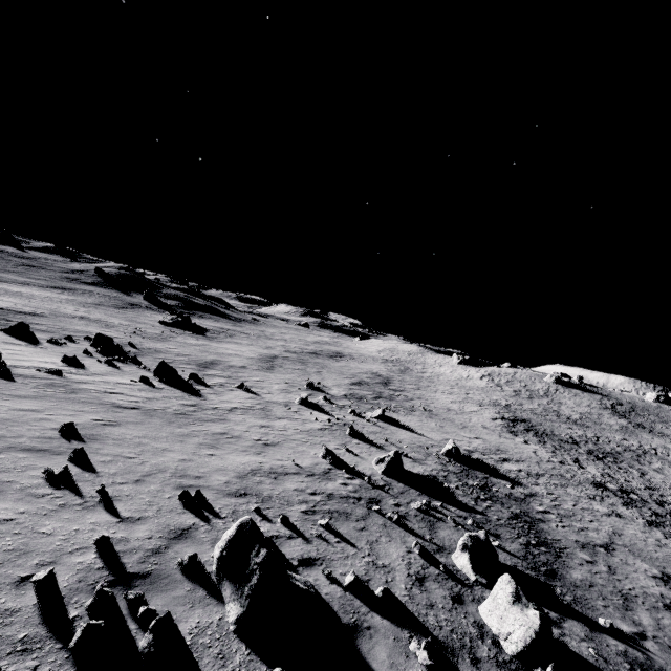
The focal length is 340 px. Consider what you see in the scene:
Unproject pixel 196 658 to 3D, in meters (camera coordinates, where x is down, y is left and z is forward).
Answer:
(4.79, 2.06, 4.96)

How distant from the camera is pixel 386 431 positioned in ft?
83.0

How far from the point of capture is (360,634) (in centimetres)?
652

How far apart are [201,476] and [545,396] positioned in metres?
70.2

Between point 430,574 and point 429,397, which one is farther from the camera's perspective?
point 429,397

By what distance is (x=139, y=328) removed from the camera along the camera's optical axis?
47844mm

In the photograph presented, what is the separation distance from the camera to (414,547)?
10.4 m

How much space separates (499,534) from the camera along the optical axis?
13703 mm

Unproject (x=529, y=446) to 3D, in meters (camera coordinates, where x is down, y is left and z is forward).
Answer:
(11.12, -19.55, 33.72)

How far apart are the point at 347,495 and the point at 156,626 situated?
354 inches

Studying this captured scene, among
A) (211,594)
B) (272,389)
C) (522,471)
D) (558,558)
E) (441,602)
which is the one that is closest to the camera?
(211,594)

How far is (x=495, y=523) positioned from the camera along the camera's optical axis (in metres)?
14.6

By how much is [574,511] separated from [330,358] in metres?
52.1

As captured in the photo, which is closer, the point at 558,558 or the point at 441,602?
the point at 441,602

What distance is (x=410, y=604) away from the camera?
7910 mm

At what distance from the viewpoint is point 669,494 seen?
28.9 m

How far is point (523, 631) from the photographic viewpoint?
7.41m

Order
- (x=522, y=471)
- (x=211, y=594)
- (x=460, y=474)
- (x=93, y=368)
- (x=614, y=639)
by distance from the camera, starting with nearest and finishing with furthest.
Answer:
(x=211, y=594) < (x=614, y=639) < (x=460, y=474) < (x=93, y=368) < (x=522, y=471)

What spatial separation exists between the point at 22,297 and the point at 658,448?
91.9 meters

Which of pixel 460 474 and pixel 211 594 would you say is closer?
pixel 211 594

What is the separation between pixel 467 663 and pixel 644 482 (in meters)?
35.7

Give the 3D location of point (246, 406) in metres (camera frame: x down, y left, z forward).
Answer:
(4.77, 5.97, 22.62)

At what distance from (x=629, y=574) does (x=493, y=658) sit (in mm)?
11017
